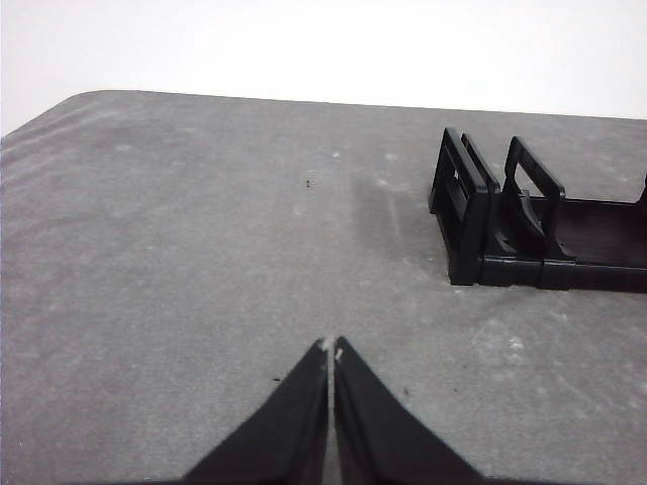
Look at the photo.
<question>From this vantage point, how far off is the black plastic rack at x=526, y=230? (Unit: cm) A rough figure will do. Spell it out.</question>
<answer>Thirty-seven centimetres</answer>
